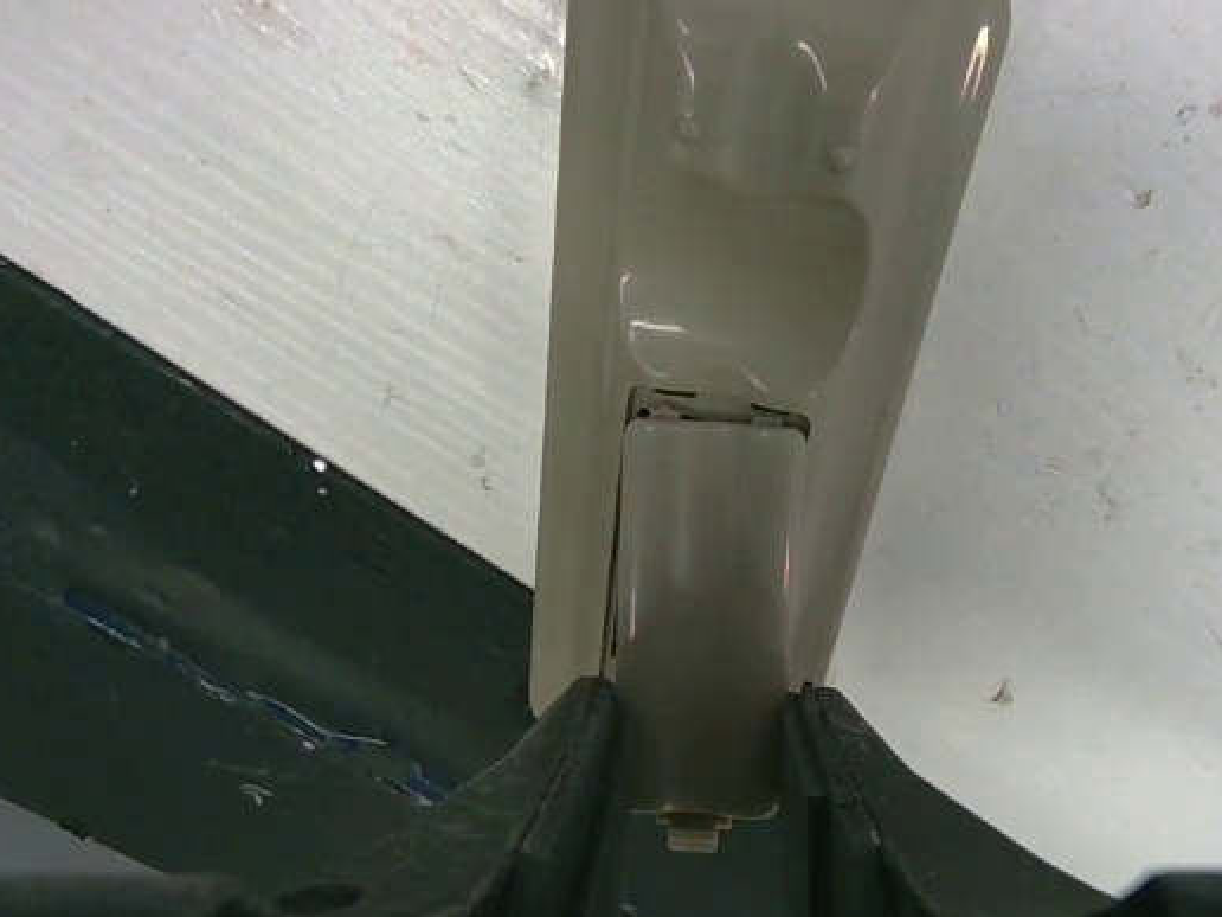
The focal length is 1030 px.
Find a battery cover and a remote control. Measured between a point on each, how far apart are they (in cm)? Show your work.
Battery cover: at (702, 581), depth ≈ 13.2 cm
Remote control: at (773, 261), depth ≈ 12.1 cm
Gap in the image plane ≈ 3.9 cm
Depth gap = 13.2 - 12.1 = 1.1 cm
Total distance = √(gap in the image plane² + depth gap²) = √(3.9² + 1.1²) = 4.1 cm
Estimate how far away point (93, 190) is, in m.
0.147
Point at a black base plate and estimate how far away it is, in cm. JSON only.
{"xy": [84, 591], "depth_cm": 19.3}
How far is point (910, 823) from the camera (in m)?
0.089
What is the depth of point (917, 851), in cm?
8.3
